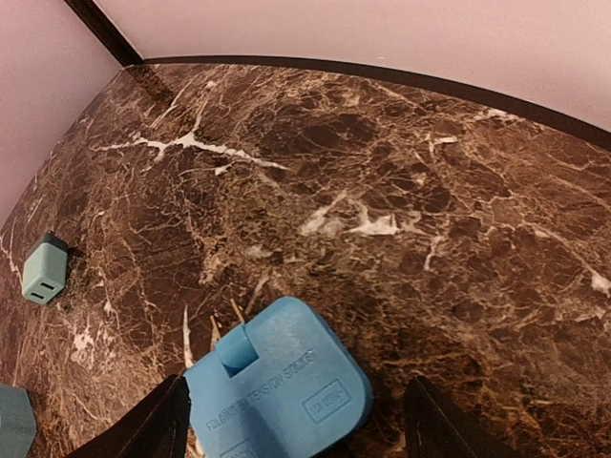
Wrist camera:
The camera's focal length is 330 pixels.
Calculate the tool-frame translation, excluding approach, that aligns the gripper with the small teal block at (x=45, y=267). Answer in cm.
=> left by 19.1 cm, down by 2.3 cm
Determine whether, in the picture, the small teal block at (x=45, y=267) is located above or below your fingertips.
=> above
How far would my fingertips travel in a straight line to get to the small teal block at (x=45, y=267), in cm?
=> ~21.8 cm
